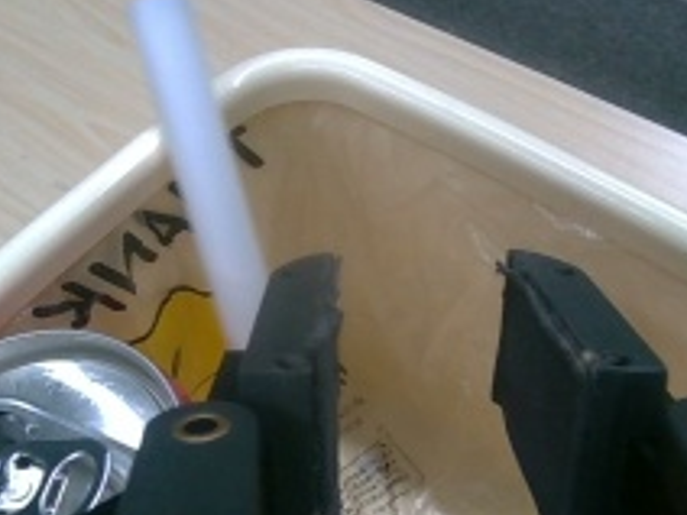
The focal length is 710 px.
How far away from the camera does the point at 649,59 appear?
1295 mm

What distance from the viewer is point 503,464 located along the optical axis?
0.756 ft

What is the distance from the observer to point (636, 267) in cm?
13.9

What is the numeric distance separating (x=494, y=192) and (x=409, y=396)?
0.106 meters

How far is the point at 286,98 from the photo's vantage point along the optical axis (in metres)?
0.162

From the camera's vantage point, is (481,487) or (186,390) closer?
(186,390)

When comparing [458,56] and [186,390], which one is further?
[458,56]

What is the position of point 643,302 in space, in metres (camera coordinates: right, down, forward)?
(0.062, 0.009, 0.145)

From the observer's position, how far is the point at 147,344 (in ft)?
0.568

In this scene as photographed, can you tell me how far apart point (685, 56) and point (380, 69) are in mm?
1342

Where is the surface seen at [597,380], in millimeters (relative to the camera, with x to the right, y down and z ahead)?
(26, 12, 70)

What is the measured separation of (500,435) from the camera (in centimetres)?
22.1

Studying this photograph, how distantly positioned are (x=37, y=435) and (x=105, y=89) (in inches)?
12.38

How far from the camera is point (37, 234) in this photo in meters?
0.136

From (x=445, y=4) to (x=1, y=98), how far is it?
1.183 metres

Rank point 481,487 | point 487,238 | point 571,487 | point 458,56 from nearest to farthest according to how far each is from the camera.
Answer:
point 571,487
point 487,238
point 481,487
point 458,56

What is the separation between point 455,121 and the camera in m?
0.148
